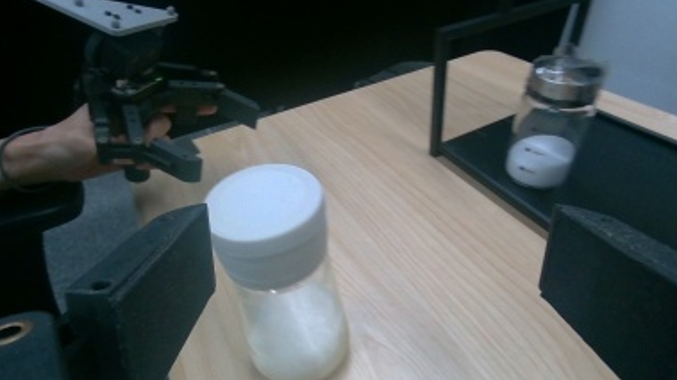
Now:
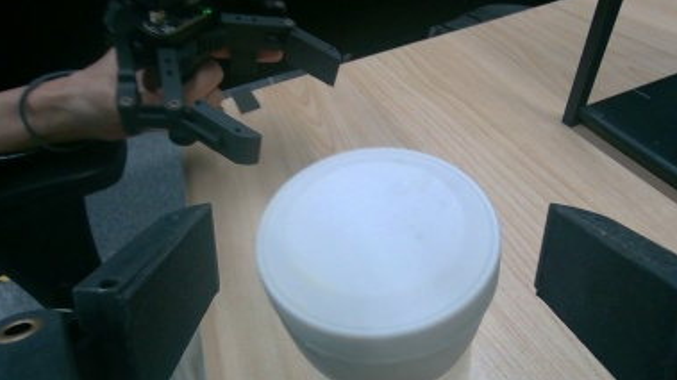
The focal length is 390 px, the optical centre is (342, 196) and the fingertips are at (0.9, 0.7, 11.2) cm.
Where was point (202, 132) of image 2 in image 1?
[159, 159]
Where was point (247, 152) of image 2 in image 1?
[192, 172]
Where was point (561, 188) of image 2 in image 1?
[425, 199]
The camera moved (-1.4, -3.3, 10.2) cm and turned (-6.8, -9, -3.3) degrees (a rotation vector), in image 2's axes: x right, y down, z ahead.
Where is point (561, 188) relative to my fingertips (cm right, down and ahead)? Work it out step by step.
Same point in image 1: (425, 199)
Lens distortion: small
Corrected for the turn = (425, 199) rotated by (6.8, 9, 3.3) degrees = (494, 158)
Disparity in x = 494 - 561 = -67 px
Pixels from centre = 494 - 342 = 152 px
Depth = (focal length * move right - pixels from centre * move ahead) / disparity = (390 * (-1.4) - 152 * 10.2) / (-67) = (-546 - 1550.4) / (-67) = -2096.4 / (-67) = 31.3 cm
Right of the camera = (x - centre x) * depth / focal length = (561 - 342) * 31.3 / 390 = 17.6 cm
Down from the camera = (y - centre y) * depth / focal length = (188 - 196) * 31.3 / 390 = -0.6 cm
From the fingertips = (right, down, depth) - fingertips = (17.6, -0.6, 31.3) - (0.9, 0.7, 11.2) = (16.7, -1.3, 20.1) cm
If I closed now, would that point be between the fingertips? no
